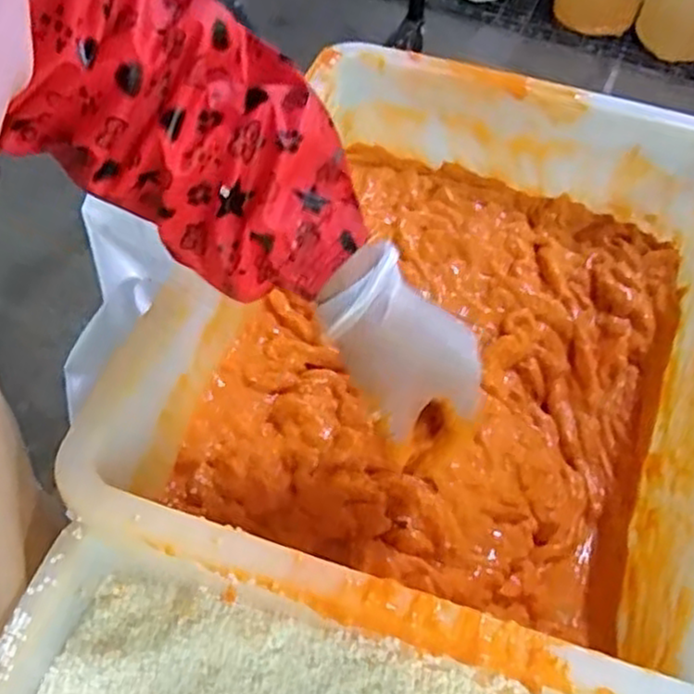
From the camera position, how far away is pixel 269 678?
1.240ft

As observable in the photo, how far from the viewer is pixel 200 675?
377 mm

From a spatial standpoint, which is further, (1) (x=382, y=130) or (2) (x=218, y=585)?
(1) (x=382, y=130)

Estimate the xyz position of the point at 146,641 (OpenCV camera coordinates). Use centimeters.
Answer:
(-11.0, 16.2, 38.0)

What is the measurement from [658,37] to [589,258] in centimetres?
227.8

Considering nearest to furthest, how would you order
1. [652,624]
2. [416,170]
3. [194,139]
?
1. [194,139]
2. [652,624]
3. [416,170]

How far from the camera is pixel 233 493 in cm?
47.6

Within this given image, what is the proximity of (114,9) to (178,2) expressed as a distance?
3.9 centimetres

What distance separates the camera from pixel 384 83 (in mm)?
680

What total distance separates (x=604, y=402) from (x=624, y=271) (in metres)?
0.126

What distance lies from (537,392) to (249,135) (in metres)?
0.346

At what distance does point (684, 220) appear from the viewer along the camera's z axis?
26.44 inches

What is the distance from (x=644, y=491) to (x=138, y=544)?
374 millimetres

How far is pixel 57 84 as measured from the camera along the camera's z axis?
0.328 m

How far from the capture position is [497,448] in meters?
0.525

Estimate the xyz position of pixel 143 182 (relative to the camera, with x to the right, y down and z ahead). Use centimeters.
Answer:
(-10.6, -8.5, 38.2)

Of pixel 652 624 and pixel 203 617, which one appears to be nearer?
pixel 203 617

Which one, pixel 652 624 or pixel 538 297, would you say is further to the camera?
pixel 538 297

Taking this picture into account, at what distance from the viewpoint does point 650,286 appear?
0.636 m

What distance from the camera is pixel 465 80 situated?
2.173 ft

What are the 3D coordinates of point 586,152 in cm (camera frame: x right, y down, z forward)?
(20.9, -16.8, 66.6)

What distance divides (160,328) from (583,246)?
0.400 m

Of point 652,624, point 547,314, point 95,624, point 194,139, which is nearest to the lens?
point 194,139
